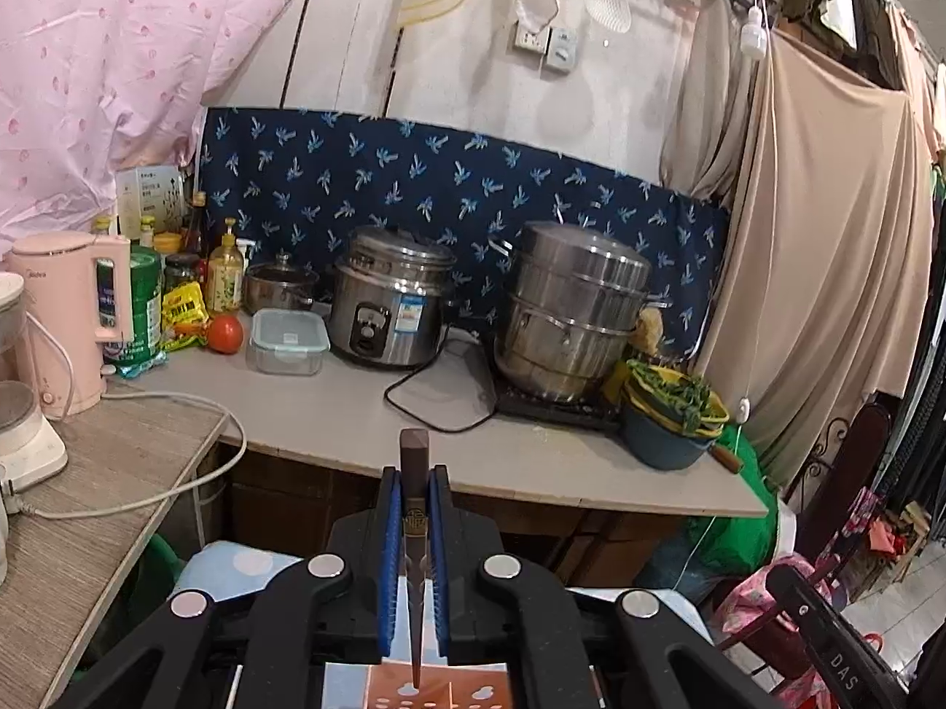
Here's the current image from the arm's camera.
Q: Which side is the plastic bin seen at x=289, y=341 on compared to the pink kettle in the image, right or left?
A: Right
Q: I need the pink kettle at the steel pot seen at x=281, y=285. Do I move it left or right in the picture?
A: Right
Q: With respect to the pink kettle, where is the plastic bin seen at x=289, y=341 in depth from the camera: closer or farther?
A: Farther
